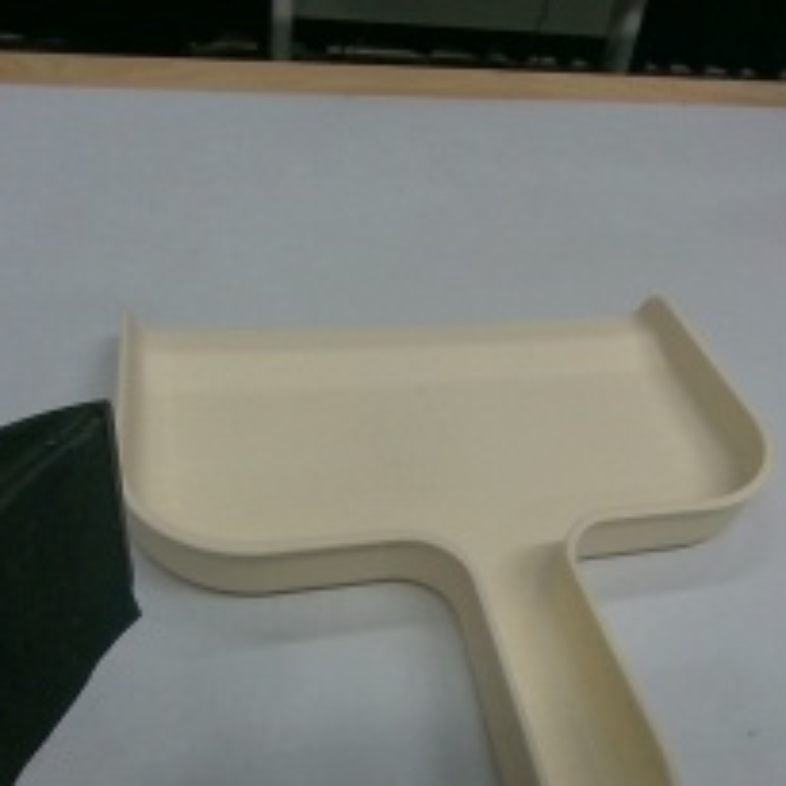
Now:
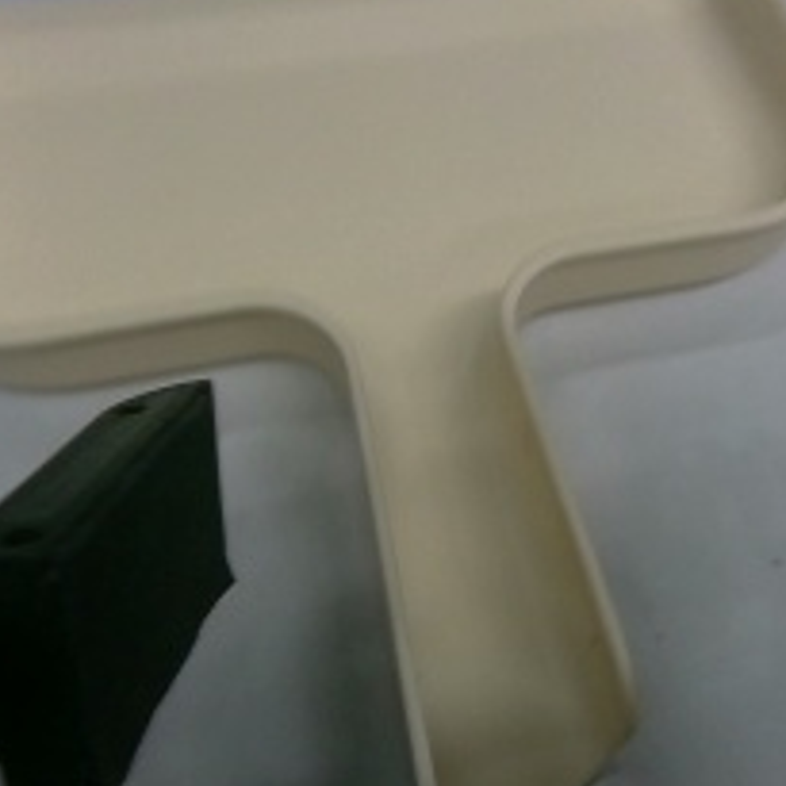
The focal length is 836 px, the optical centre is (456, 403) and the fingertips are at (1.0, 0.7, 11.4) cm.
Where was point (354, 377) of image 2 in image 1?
[478, 587]
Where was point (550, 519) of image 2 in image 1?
[609, 684]
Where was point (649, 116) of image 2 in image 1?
[638, 434]
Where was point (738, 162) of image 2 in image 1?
[699, 467]
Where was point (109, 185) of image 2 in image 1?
[277, 456]
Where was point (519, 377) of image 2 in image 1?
[584, 593]
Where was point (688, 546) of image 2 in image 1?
[694, 719]
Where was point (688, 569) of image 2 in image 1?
[696, 734]
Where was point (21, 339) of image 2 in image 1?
[238, 550]
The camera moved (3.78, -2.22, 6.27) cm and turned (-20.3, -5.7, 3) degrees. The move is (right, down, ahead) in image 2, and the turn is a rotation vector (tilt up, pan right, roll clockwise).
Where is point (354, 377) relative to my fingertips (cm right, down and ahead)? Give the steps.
Match in image 1: (478, 587)
Lens distortion: small
Corrected for the turn = (478, 587) rotated by (20.3, 5.7, -3) degrees = (563, 284)
Disparity in x = 563 - 354 = 209 px
Pixels from centre = 563 - 456 = 107 px
Depth = (focal length * move right - pixels from centre * move ahead) / disparity = (836 * 3.78 - 107 * 6.27) / 209 = (3160.08 - 670.89) / 209 = 2489.19 / 209 = 11.9 cm
Right of the camera = (x - centre x) * depth / focal length = (354 - 456) * 11.9 / 836 = -1.5 cm
Down from the camera = (y - centre y) * depth / focal length = (377 - 403) * 11.9 / 836 = -0.4 cm
Offset = (right, down, depth) - fingertips = (-1.5, -0.4, 11.9) - (1.0, 0.7, 11.4) = (-2.5, -1.1, 0.5) cm
Would the fingertips close on that exact spot? maybe
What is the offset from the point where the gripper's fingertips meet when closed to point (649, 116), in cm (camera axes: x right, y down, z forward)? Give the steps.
Match in image 1: (638, 434)
Lens distortion: small
Corrected for the turn = (638, 434) rotated by (20.3, 5.7, -3) degrees = (734, 112)
Disparity in x = 734 - 649 = 85 px
Pixels from centre = 734 - 456 = 278 px
Depth = (focal length * move right - pixels from centre * move ahead) / disparity = (836 * 3.78 - 278 * 6.27) / 85 = (3160.08 - 1743.06) / 85 = 1417.02 / 85 = 16.7 cm
Right of the camera = (x - centre x) * depth / focal length = (649 - 456) * 16.7 / 836 = 3.9 cm
Down from the camera = (y - centre y) * depth / focal length = (116 - 403) * 16.7 / 836 = -5.7 cm
Offset = (right, down, depth) - fingertips = (3.9, -5.7, 16.7) - (1.0, 0.7, 11.4) = (2.9, -6.4, 5.3) cm
Would the fingertips close on that exact spot? no
